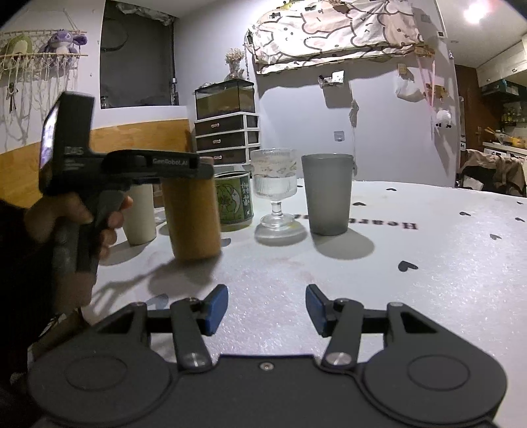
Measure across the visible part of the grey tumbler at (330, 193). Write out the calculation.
True size ~ 6.5 cm
Opposite edges: (306, 196), (351, 192)
Size in the image = sqrt((351 - 306)**2 + (196 - 192)**2) = 45 px
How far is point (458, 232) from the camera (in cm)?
30.5
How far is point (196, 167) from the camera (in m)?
0.225
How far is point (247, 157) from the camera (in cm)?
126.0
